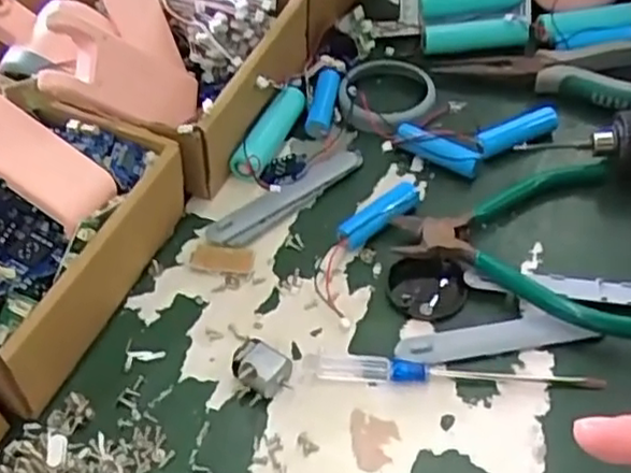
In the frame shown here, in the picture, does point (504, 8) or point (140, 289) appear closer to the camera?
point (140, 289)

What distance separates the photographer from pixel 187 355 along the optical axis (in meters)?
0.335

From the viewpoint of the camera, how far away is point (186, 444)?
1.005ft

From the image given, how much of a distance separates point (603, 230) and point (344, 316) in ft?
0.483

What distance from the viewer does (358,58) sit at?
47.4cm

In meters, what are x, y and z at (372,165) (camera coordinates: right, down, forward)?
(0.032, -0.040, 0.413)

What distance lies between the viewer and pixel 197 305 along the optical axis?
0.353 metres

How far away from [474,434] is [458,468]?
1.7 cm

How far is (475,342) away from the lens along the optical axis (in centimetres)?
33.1

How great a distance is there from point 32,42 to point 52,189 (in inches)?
4.49

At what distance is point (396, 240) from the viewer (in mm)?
376

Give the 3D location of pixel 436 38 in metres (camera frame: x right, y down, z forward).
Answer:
(0.077, -0.126, 0.470)

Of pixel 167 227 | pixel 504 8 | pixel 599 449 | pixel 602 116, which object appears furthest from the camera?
pixel 504 8

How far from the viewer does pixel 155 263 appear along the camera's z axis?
1.200 ft

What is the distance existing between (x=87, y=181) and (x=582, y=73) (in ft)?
0.947

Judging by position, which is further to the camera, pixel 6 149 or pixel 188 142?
pixel 188 142

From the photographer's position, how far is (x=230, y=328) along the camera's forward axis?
34.3 centimetres

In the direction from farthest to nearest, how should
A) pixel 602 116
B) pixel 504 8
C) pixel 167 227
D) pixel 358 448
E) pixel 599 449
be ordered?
pixel 504 8 > pixel 602 116 > pixel 167 227 > pixel 358 448 > pixel 599 449

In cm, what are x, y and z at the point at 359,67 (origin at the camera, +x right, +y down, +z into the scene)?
(2.7, -10.5, 45.6)

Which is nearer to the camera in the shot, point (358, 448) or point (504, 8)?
point (358, 448)

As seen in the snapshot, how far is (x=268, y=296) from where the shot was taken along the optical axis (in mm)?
355

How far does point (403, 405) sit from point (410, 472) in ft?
0.094

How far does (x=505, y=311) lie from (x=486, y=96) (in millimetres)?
157
